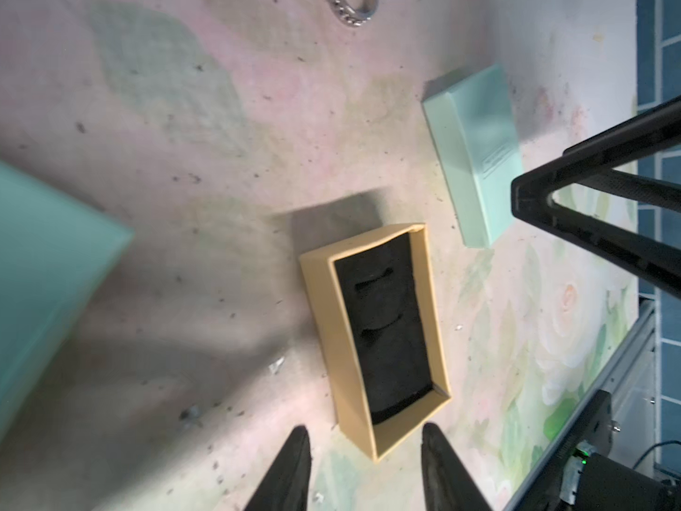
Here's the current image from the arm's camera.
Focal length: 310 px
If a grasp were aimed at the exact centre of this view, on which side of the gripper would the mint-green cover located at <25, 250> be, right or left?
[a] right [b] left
b
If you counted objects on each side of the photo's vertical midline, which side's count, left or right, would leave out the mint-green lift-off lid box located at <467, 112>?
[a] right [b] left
b
